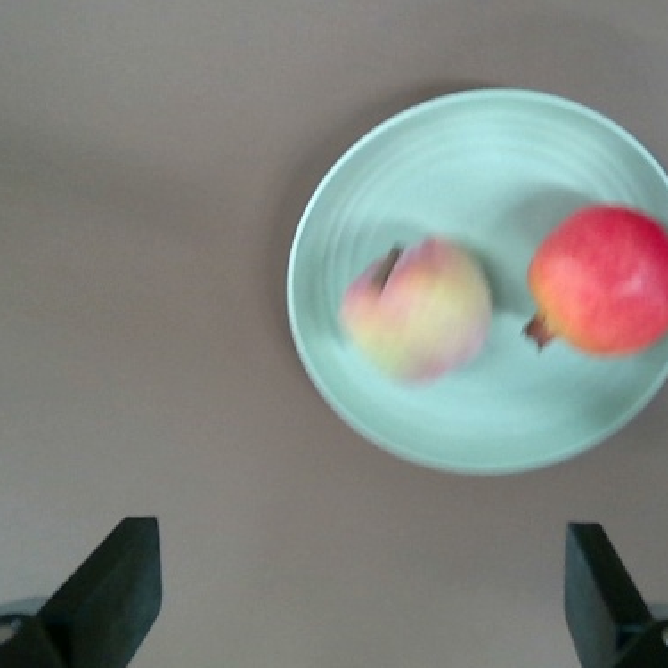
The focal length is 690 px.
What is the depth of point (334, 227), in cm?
38.0
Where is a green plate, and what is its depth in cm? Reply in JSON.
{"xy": [483, 168], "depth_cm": 37.5}
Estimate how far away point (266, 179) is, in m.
0.385
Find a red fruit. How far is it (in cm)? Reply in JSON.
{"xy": [610, 269], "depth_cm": 33.5}
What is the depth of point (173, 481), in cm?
45.1
